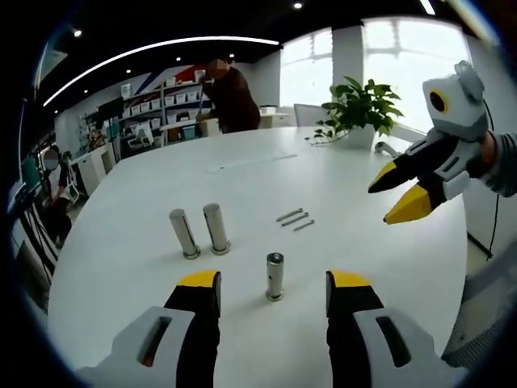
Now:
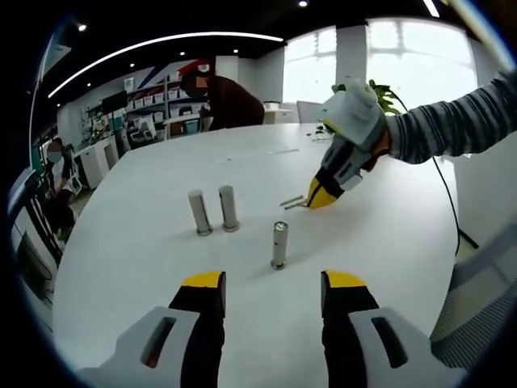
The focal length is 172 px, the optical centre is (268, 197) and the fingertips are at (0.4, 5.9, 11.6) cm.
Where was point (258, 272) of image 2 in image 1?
[253, 302]
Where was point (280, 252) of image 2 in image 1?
[275, 283]
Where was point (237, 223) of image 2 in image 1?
[227, 245]
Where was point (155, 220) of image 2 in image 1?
[141, 238]
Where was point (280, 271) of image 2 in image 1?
[277, 302]
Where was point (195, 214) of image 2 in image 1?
[179, 236]
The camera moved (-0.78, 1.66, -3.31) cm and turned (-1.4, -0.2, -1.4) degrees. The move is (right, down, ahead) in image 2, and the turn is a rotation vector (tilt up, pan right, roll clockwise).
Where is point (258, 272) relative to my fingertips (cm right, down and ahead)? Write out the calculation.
Match in image 1: (253, 302)
Lens distortion: too large to triangulate
Depth ≈ 18.5 cm
Right of the camera ≈ -1.2 cm
Down from the camera ≈ 8.6 cm
From the fingertips = (right, down, depth) - fingertips = (-1.2, 8.6, 18.5) - (0.4, 5.9, 11.6) = (-1.6, 2.7, 6.9) cm
Would the fingertips close on that exact spot? no
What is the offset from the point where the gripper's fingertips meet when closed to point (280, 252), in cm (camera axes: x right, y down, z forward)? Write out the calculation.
Match in image 1: (275, 283)
Lens distortion: too large to triangulate
Depth ≈ 17.4 cm
Right of the camera = (x - centre x) · depth / focal length = (280 - 268) · 17.4 / 172 = 1.2 cm
Down from the camera = (y - centre y) · depth / focal length = (252 - 197) · 17.4 / 172 = 5.6 cm
From the fingertips = (right, down, depth) - fingertips = (1.2, 5.6, 17.4) - (0.4, 5.9, 11.6) = (0.8, -0.3, 5.8) cm
Would the fingertips close on that exact spot? no
